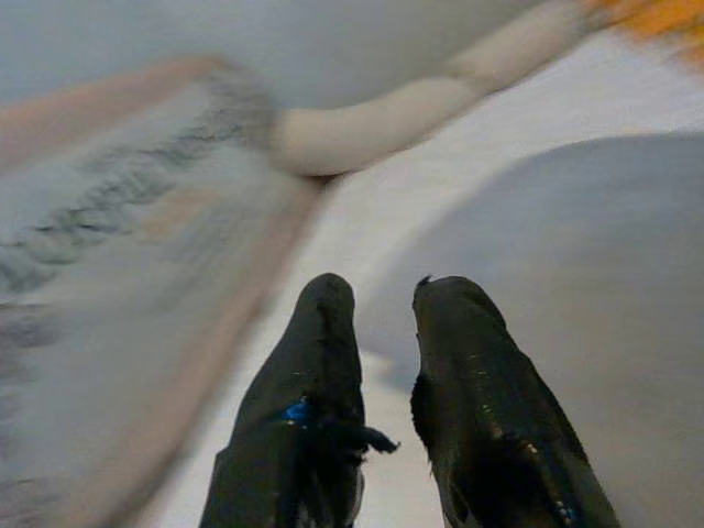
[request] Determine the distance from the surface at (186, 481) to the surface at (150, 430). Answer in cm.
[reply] They're about 8.7 cm apart.
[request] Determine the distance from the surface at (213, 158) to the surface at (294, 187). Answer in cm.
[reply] They're about 18.0 cm apart.
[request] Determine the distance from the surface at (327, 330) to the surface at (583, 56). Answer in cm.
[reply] They're about 95.9 cm apart.
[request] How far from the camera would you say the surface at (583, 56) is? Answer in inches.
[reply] The camera is 32.7 in from the surface at (583, 56).
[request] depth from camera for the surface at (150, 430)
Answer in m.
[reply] The surface at (150, 430) sits about 0.492 m away.
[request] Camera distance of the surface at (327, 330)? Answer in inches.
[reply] The camera is 3.0 in from the surface at (327, 330).
